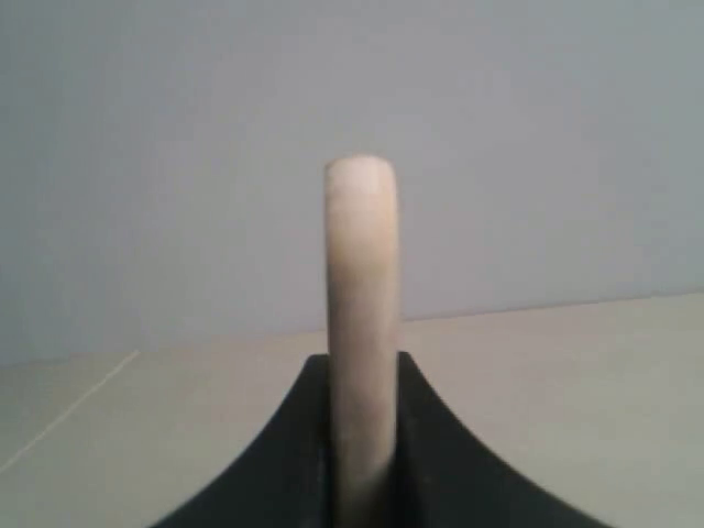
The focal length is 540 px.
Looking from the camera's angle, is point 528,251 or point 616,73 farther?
point 528,251

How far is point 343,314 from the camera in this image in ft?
0.26

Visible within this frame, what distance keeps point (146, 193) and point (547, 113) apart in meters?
0.50

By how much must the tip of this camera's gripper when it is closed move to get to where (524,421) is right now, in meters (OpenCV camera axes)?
(0.123, 0.094, 0.272)

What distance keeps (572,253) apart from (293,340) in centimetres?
34.1

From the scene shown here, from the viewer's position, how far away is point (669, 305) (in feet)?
1.47

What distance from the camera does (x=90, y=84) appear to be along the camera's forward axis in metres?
0.65

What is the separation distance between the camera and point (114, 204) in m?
0.74

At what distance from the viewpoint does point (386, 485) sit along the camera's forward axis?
0.09 m

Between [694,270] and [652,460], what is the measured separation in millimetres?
184

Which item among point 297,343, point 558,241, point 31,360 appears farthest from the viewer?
point 31,360

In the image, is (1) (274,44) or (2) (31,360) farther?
(2) (31,360)

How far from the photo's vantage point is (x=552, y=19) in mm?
397

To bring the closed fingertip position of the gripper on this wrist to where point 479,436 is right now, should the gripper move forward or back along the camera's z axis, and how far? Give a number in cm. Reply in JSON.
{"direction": "forward", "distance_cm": 27.7}

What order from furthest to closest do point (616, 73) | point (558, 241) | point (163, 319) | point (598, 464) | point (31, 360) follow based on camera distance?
point (31, 360)
point (163, 319)
point (558, 241)
point (616, 73)
point (598, 464)

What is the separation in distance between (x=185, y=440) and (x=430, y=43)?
1.470ft

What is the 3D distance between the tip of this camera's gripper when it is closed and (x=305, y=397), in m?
0.03

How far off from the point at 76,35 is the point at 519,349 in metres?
0.58

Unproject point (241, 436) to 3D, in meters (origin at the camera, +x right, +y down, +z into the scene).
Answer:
(-0.104, 0.184, 0.522)

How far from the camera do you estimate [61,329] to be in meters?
0.98

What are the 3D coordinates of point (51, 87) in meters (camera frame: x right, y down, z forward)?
(-0.375, -0.196, 0.686)

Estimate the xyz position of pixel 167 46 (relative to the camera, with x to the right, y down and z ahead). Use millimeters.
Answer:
(-191, -206, 571)

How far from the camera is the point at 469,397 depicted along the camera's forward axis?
438mm

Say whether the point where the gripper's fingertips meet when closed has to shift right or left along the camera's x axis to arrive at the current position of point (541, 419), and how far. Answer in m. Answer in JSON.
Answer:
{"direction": "right", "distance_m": 0.134}

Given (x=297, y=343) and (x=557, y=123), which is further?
(x=297, y=343)

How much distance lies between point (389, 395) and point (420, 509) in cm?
1.9

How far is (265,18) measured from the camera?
0.50 m
